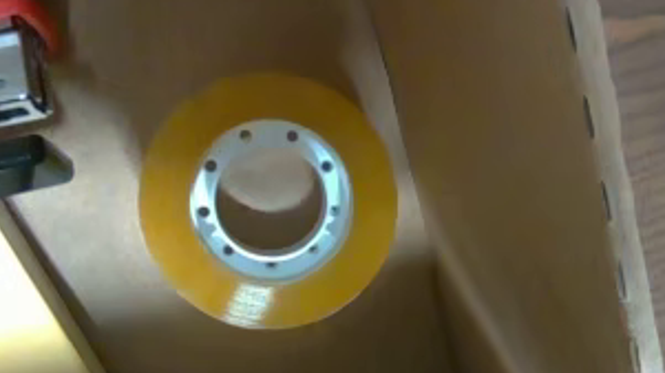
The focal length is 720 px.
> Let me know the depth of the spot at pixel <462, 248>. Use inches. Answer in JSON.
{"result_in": 6.0}
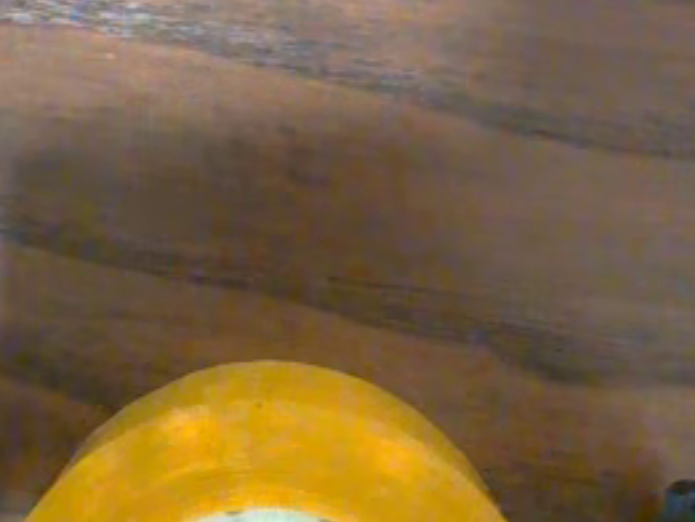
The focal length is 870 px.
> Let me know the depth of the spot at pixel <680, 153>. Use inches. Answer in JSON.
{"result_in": 3.8}
